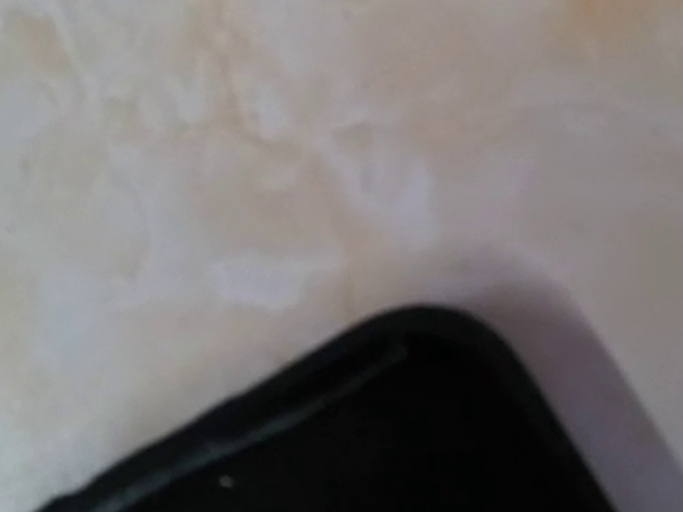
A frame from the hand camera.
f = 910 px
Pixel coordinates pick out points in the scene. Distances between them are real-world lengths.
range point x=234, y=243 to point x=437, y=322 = 31 mm
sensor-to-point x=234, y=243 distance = 125 mm
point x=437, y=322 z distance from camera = 114 mm
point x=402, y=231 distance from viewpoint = 121 mm
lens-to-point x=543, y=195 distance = 118 mm
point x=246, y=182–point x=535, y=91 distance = 41 mm
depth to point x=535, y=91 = 118 mm
